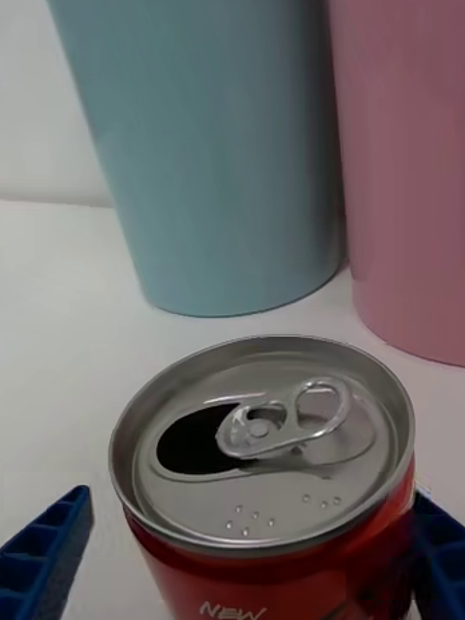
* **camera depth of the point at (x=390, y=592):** 9 cm
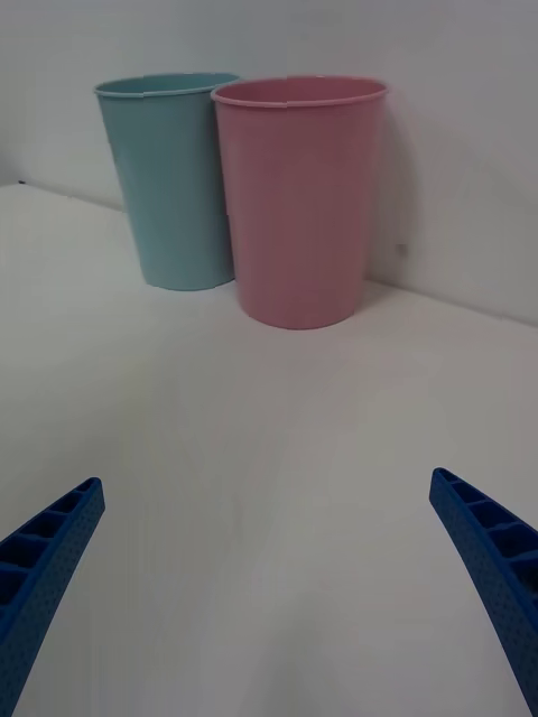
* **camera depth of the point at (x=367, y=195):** 42 cm
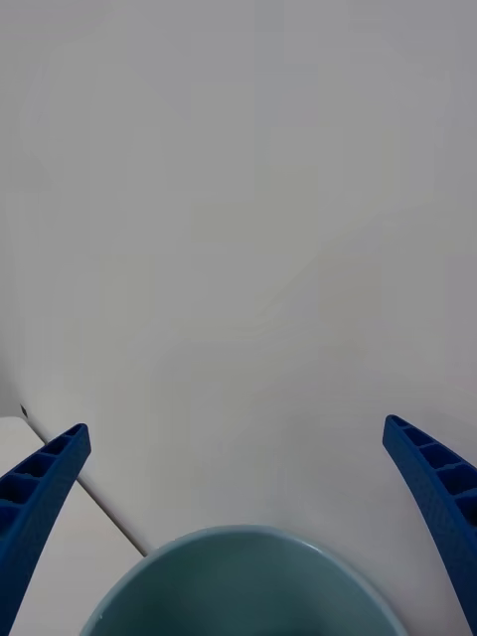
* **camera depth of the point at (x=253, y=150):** 20 cm
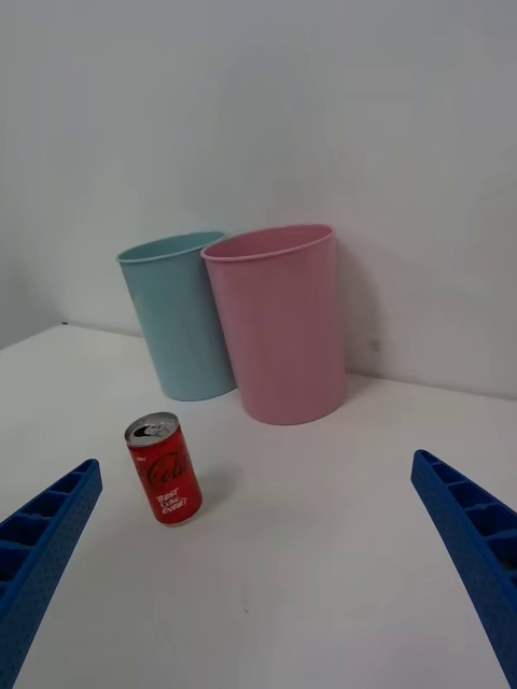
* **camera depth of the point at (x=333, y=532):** 38 cm
